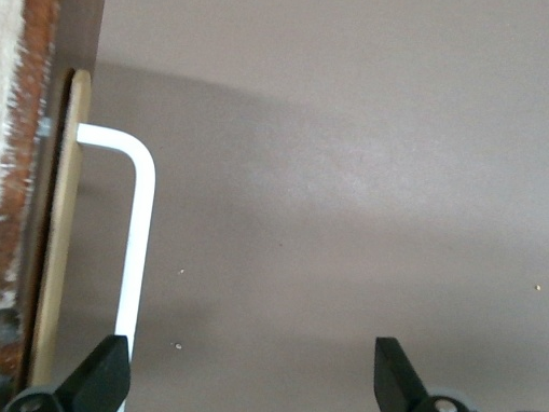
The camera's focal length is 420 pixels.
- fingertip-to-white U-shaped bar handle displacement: left: 5.6 cm; up: 8.7 cm; back: 1.2 cm
